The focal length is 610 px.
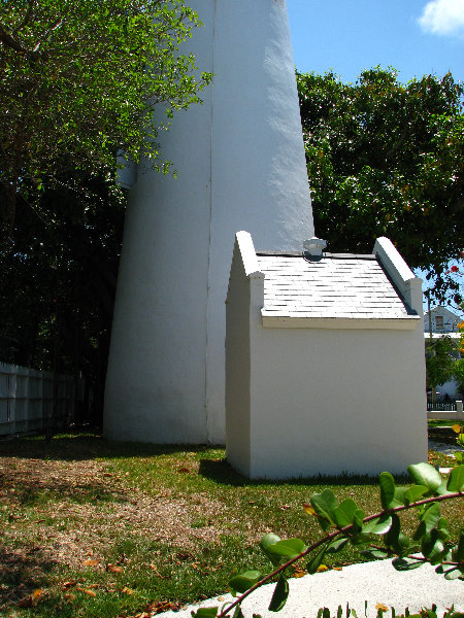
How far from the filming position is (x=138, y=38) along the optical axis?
10625 mm

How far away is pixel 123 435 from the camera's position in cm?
1520

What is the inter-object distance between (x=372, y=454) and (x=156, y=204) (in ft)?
29.3

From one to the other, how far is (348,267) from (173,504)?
5783mm

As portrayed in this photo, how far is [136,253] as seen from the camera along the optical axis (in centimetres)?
1608

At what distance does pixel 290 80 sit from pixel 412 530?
44.7 feet

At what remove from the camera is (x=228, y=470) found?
10.6m

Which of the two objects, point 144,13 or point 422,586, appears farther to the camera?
point 144,13

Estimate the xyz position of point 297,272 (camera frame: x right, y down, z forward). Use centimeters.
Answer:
(118, -66, 1100)

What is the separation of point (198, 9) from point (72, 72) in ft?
25.6

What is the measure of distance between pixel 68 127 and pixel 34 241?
733 cm

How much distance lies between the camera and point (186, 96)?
1259 centimetres

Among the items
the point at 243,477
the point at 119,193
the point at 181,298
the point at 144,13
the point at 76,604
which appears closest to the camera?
the point at 76,604

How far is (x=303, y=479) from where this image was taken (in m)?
9.43

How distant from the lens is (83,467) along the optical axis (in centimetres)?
1009

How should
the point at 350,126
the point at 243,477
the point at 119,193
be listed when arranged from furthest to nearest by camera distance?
the point at 350,126
the point at 119,193
the point at 243,477

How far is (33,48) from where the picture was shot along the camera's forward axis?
9594 millimetres

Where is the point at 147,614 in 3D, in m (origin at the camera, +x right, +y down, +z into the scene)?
(-0.63, 2.28, 4.53)

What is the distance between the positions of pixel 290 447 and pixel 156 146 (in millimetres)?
9471

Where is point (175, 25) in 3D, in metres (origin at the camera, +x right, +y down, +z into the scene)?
(-1.07, -5.41, 11.59)

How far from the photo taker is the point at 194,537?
6223 millimetres

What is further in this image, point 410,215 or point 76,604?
point 410,215

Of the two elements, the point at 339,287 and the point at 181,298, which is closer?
the point at 339,287
